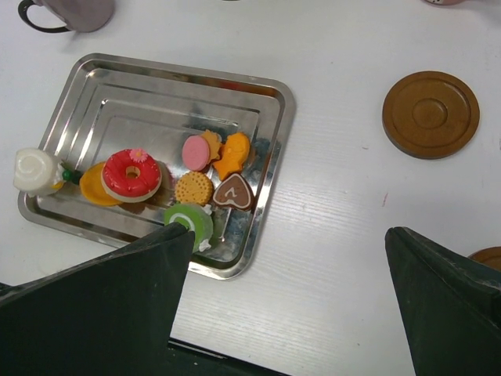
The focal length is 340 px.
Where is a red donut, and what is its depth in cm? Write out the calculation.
Location: (131, 171)
Edges: (131, 150), (131, 202)
Size in the image = 202 - 150 = 52 px
True size ≈ 6.5 cm
Distance from the camera = focal length × true size / size in the image = 340 × 6.5 / 52 = 42.5 cm
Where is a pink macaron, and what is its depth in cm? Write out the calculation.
Location: (195, 146)
Edges: (195, 135), (195, 170)
Size in the image = 170 - 135 = 35 px
True size ≈ 4.4 cm
Distance from the camera = focal length × true size / size in the image = 340 × 4.4 / 35 = 42.7 cm
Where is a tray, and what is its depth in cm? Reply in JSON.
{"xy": [135, 103], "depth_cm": 47.7}
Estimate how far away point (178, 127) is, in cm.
45.6
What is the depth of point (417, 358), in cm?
11.4
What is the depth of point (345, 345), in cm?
36.3
